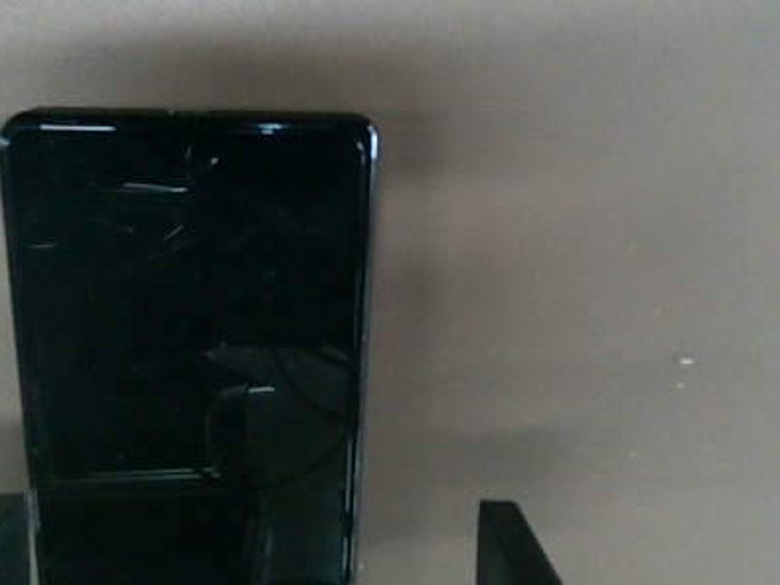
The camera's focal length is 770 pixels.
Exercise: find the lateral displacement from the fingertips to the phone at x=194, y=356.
1.2 cm left
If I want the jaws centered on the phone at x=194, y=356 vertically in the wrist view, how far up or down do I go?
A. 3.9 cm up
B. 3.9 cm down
A
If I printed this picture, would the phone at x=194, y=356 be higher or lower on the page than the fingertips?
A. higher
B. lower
A
